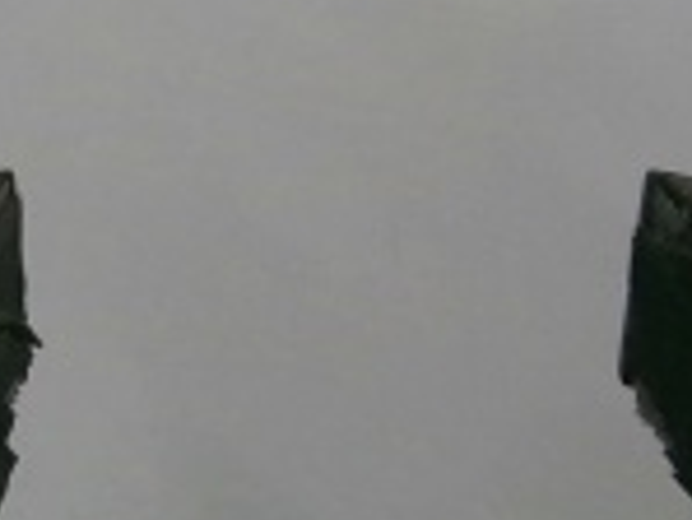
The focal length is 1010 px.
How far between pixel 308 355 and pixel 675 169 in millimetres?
90

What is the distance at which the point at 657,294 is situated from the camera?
9.7 cm

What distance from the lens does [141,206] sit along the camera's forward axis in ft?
0.715

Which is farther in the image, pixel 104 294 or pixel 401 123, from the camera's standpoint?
pixel 401 123

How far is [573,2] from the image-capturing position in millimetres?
246

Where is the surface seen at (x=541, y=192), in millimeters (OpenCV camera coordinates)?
(41, -15, 221)

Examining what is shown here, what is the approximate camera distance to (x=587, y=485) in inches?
7.53

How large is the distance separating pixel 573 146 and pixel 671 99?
2.6 cm

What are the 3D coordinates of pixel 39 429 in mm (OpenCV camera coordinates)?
(-60, 33, 193)

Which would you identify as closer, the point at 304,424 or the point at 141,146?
the point at 304,424

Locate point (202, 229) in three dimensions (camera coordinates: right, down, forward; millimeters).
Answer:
(-31, -7, 215)

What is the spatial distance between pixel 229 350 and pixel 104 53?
0.085 m

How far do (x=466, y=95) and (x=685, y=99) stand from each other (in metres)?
0.048

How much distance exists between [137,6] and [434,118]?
0.263ft

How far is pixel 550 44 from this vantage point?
240mm

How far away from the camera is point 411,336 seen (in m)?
0.205

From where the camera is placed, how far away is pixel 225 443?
0.193 metres

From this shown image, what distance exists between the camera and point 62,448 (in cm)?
19.2

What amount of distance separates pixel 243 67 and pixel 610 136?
85mm

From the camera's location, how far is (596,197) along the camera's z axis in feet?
0.724
